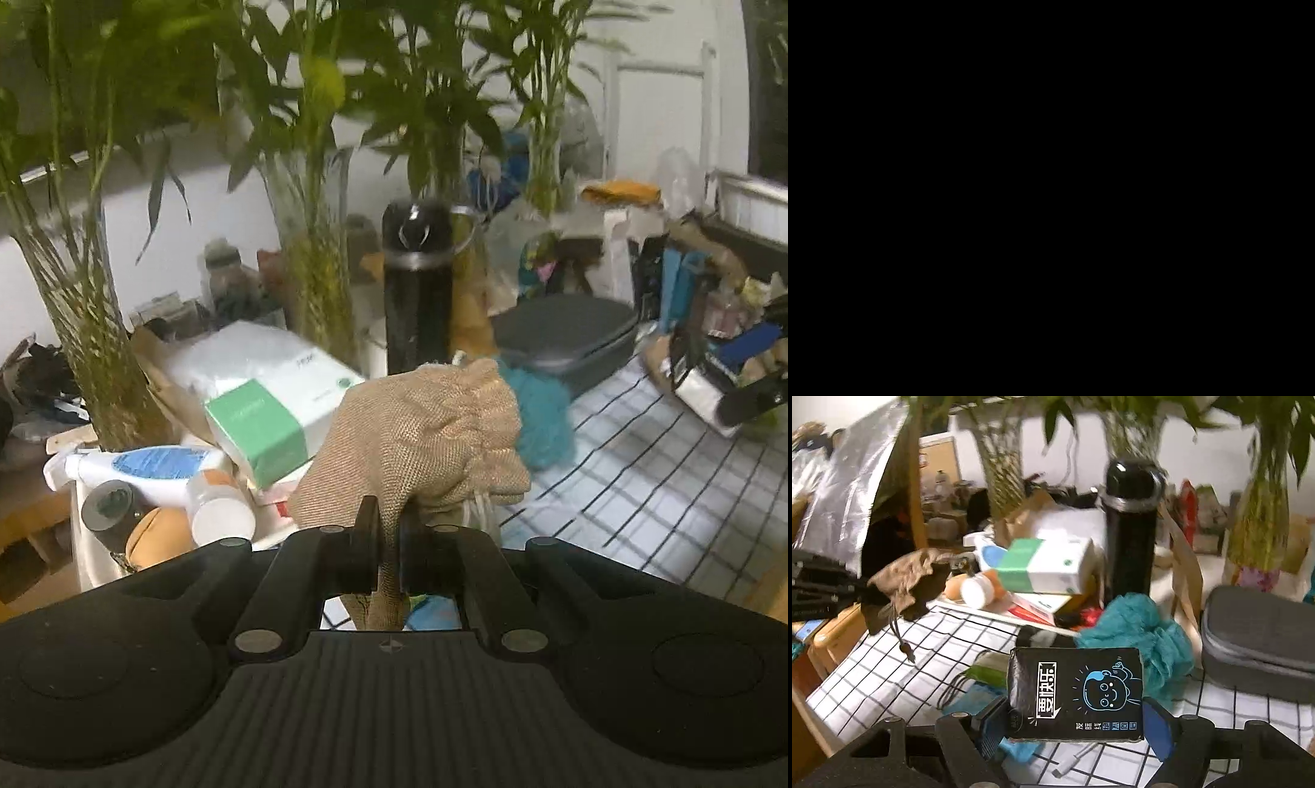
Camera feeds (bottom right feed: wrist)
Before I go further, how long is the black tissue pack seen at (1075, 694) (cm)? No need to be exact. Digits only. 6
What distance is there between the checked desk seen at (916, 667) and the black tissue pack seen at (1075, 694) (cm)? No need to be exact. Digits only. 37
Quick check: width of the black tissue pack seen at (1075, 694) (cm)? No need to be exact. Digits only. 4
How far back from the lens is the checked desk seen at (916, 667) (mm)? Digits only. 411
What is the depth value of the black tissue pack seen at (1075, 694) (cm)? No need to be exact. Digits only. 13
